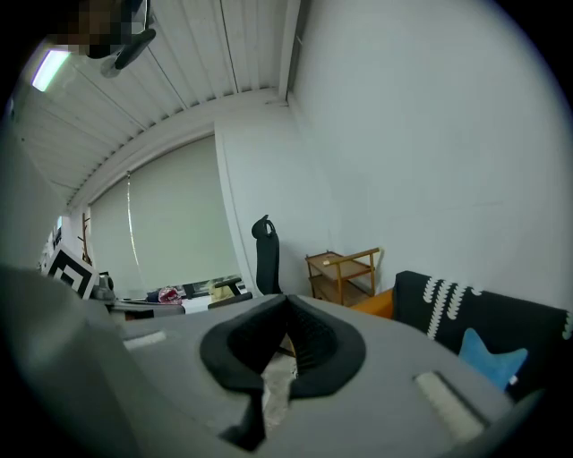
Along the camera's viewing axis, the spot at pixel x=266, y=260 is 98.0 centimeters out.
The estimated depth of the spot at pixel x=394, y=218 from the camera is 60.2 centimeters.
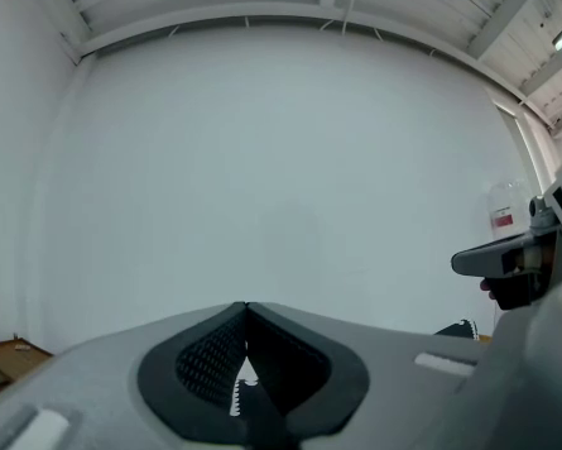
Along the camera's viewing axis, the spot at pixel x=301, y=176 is 85.8 centimeters out.
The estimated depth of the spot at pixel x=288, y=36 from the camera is 111.1 centimeters.
